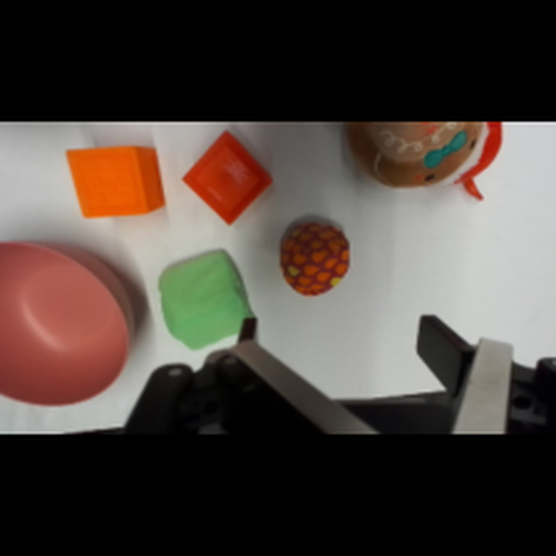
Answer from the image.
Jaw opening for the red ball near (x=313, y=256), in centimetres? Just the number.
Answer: 6.2
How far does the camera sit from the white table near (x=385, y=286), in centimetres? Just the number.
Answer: 34.3
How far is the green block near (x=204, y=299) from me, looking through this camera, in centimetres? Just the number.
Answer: 30.1
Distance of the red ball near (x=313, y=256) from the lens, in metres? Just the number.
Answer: 0.267
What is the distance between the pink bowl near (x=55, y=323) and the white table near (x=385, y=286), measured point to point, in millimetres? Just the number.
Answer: 377
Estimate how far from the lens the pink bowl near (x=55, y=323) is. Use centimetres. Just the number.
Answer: 33.9
